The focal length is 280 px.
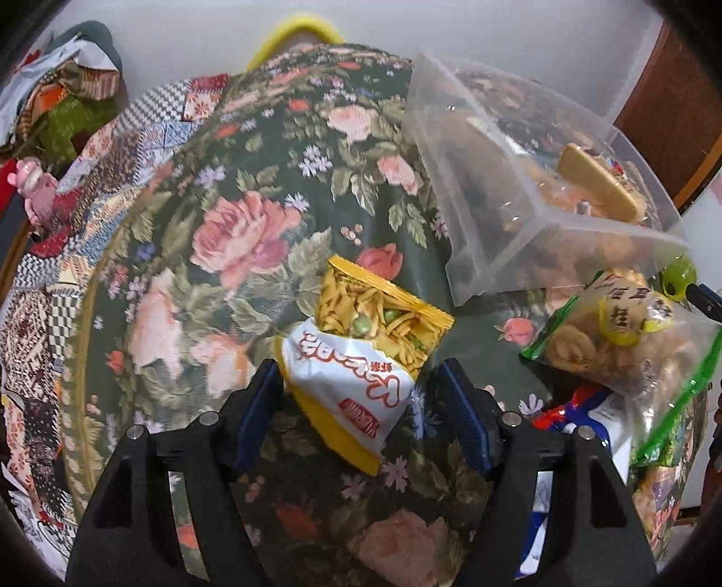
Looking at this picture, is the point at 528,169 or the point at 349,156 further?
the point at 349,156

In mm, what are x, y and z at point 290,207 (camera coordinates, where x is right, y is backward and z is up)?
(-41, -152, 48)

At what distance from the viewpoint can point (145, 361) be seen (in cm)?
10.9

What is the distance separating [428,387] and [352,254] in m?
0.080

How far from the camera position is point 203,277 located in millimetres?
130

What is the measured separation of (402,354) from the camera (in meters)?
0.108

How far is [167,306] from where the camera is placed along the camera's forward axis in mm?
121

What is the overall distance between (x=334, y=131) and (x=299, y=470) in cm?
21.4

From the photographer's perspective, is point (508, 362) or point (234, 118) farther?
point (234, 118)

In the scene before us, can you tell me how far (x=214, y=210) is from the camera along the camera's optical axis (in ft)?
0.471

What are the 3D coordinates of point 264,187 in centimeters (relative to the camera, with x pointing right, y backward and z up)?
(-6.0, -15.5, 6.4)

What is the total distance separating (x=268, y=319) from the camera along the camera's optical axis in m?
0.132

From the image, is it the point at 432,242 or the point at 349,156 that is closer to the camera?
the point at 432,242

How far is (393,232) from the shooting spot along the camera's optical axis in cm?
15.4

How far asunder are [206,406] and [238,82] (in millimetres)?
636

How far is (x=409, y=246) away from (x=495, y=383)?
0.086 meters

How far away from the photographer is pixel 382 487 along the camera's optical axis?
9.7 cm
